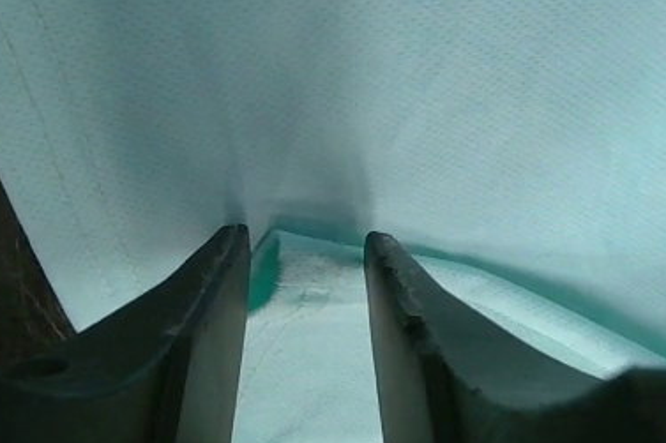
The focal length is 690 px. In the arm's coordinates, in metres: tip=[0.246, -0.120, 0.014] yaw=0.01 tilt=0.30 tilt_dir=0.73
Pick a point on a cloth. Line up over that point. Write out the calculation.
Cloth: at (514, 2)
Where the gripper would land: (304, 241)
Gap right in the image ~ 0.042 m
Gap up in the image ~ 0.051 m
Image right, in the arm's axes = (cos(yaw), sin(yaw)) = (cos(0.01), sin(0.01)) = (1.000, 0.010)
Image up, in the arm's axes = (-sin(yaw), cos(yaw)) = (-0.010, 1.000)
Move = gap right * image right + gap up * image up = 0.042 * (1.000, 0.010) + 0.051 * (-0.010, 1.000) = (0.041, 0.051) m
Goal = tip + move = (0.246, -0.120) + (0.041, 0.051) = (0.287, -0.069) m
Length of the move = sqrt(0.041**2 + 0.051**2) = 0.065 m
Lined up before the move (within 0.02 m)? 0.065 >= 0.02, so no
